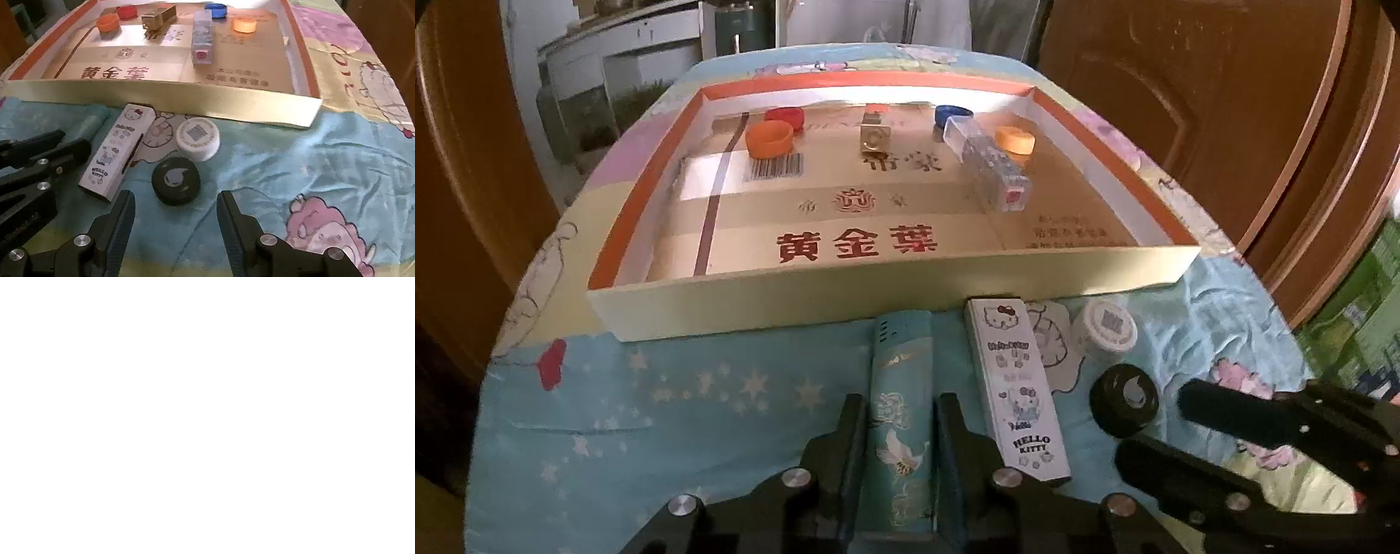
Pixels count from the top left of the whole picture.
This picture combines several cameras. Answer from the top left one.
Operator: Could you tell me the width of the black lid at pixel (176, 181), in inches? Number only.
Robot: 1.2
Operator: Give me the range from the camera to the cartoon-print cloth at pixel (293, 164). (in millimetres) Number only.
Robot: 141
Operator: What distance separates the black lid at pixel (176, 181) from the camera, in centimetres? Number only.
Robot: 13.5
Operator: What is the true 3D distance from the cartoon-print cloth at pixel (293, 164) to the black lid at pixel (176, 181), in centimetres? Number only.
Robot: 8.0
